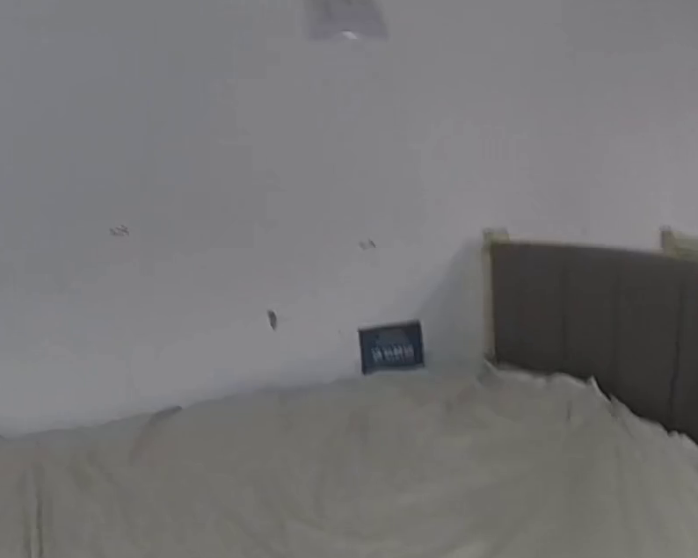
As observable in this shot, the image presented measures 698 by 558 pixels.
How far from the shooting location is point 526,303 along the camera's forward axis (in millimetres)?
1166

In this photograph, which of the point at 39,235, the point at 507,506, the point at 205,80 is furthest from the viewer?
the point at 205,80

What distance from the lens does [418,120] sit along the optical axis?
4.439 ft

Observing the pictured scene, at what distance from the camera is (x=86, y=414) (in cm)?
110.5

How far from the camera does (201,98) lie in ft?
3.881

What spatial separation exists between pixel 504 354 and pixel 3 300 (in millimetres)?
1264

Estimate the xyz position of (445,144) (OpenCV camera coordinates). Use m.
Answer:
(0.277, -0.367, 1.377)

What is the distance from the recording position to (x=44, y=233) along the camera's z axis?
107.3 centimetres

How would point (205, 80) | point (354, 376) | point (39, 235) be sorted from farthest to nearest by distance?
point (354, 376)
point (205, 80)
point (39, 235)

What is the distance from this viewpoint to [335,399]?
3.549 feet

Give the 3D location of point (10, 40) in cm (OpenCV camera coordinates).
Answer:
(-78.0, -68.9, 103.2)

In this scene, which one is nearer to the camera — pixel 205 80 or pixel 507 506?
pixel 507 506

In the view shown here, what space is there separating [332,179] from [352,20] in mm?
455

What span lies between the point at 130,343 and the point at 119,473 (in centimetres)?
45.6

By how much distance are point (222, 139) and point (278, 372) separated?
23.59 inches

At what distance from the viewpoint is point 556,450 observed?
73.5 centimetres

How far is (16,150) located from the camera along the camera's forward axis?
104.6cm

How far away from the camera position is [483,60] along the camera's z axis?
55.57 inches

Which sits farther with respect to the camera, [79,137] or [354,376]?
[354,376]

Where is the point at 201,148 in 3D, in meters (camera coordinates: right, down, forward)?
(-0.335, -0.328, 1.188)

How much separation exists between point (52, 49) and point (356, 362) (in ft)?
3.701

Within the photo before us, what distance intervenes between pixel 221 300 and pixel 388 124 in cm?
64.1

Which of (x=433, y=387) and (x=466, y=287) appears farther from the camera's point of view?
(x=466, y=287)
